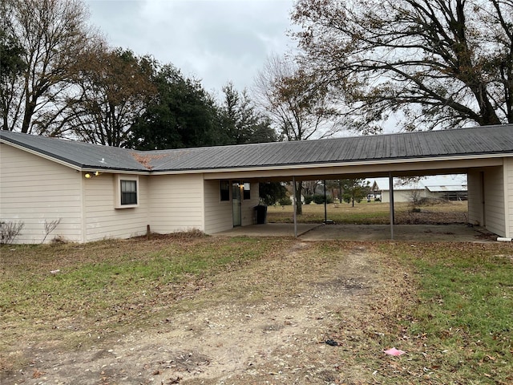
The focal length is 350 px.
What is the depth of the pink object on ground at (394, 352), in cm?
319.3
